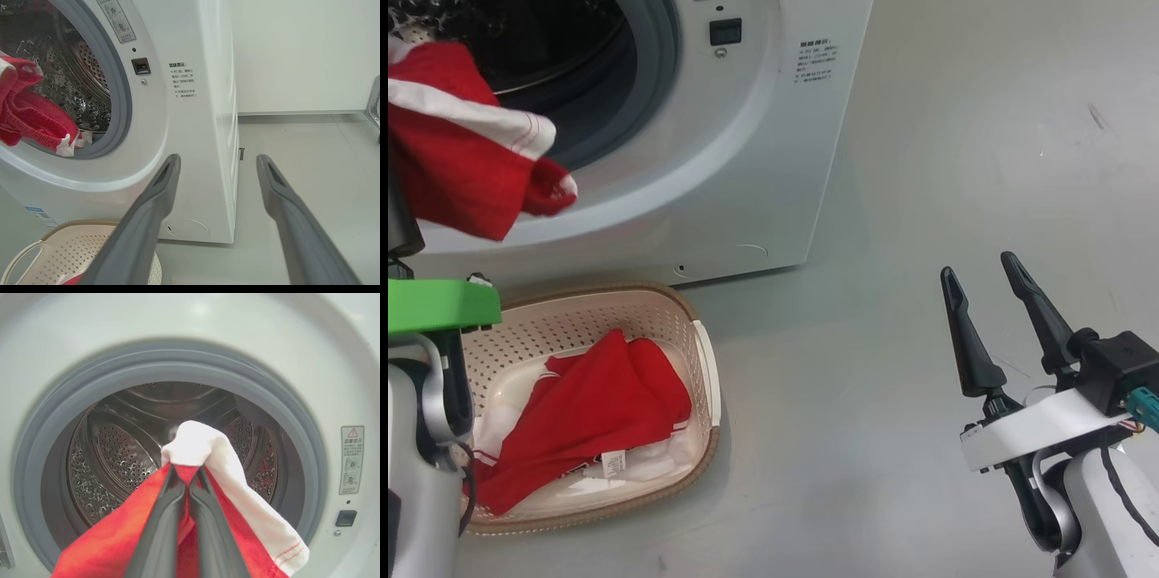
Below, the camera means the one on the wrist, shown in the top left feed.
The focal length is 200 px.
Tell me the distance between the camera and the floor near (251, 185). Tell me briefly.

The depth is 630 millimeters.

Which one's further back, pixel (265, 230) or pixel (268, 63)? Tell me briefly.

The more distant is pixel (268, 63).

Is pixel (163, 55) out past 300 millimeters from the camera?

no

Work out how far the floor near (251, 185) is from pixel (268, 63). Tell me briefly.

Around 462 millimeters.

